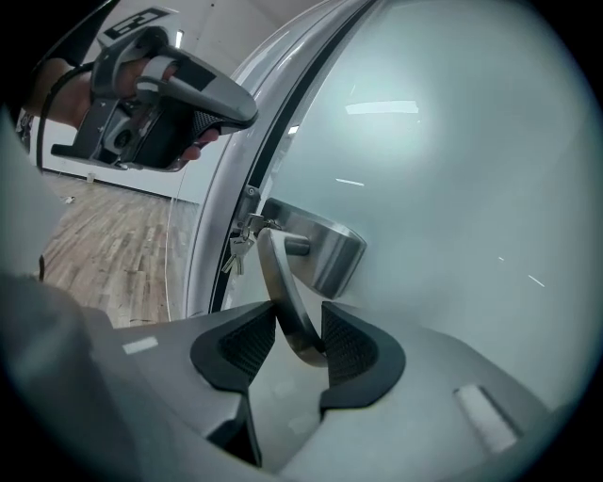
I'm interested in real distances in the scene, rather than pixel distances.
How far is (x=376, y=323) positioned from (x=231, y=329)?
76 mm

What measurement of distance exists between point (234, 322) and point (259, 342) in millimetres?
25

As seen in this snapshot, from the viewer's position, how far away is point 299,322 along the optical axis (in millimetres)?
84

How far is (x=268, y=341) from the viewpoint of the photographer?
8.3cm

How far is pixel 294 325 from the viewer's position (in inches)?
3.34

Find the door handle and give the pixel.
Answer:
(281, 283)

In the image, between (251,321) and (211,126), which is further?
(211,126)

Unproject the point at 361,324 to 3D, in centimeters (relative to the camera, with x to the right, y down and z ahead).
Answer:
(3.1, 4.7, 6.6)

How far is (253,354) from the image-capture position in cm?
6.9

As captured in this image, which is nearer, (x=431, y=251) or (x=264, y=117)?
(x=431, y=251)

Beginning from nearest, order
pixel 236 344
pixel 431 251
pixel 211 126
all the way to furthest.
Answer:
pixel 236 344 < pixel 431 251 < pixel 211 126

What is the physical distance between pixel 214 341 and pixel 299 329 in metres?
0.05

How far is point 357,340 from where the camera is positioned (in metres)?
0.06

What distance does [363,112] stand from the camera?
11.5 cm

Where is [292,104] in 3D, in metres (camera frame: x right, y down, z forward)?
(-0.016, -0.196, 0.165)

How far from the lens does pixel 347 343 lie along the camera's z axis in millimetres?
67

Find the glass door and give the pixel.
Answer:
[452, 188]

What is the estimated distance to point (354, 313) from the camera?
0.08 m
